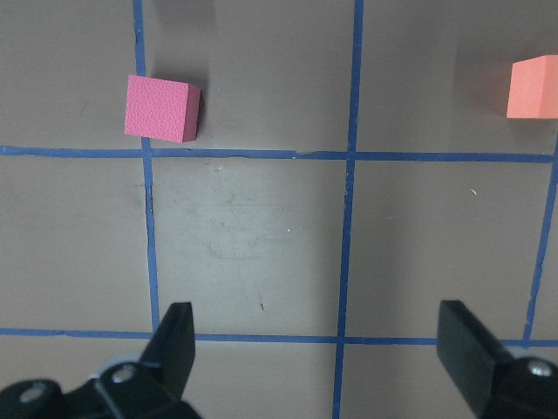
> Taking error as where the robot ended minus where it should be, in image x increasing rightward: if it should be at the pinkish-red block at pixel column 161, row 106 but ended at the orange block at pixel column 534, row 87, is the error negative or positive?
Positive
> Would pulling the pinkish-red block at pixel column 161, row 106 toward the orange block at pixel column 534, row 87 mean dragging it to the left in the image?
No
